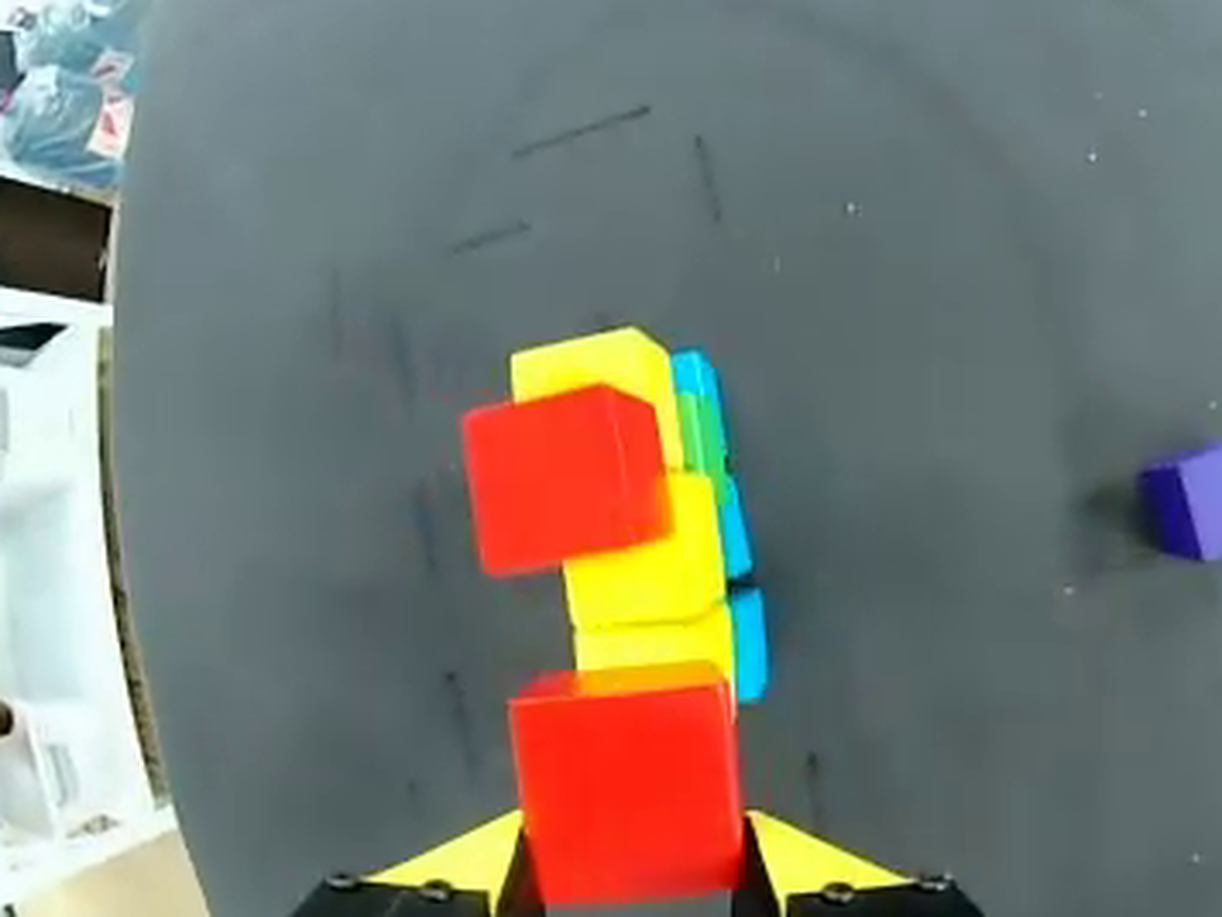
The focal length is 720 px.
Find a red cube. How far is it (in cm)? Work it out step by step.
Pixel: (626, 753)
Endpoints: (520, 794), (735, 775)
Size in the image = sqrt((735 - 520)^2 + (794 - 775)^2) = 216 px
True size ≈ 3.1 cm
Depth = focal length * true size / size in the image = 720 * 3.1 / 216 = 10.3 cm
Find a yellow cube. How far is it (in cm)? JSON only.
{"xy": [619, 358], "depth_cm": 15.4}
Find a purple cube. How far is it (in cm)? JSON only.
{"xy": [1206, 506], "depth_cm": 16.3}
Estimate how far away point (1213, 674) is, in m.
0.188
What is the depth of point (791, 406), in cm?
22.8
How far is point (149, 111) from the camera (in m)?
0.322
